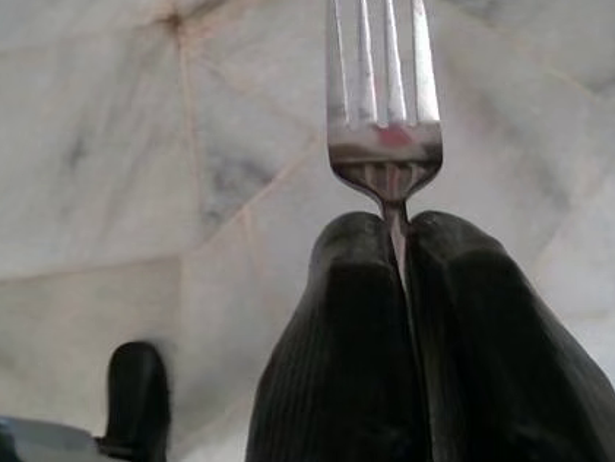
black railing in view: no
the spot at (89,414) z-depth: 0.719 m
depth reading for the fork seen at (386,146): 0.116 m
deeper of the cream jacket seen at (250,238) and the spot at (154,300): not in the image
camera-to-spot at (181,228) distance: 0.735 m
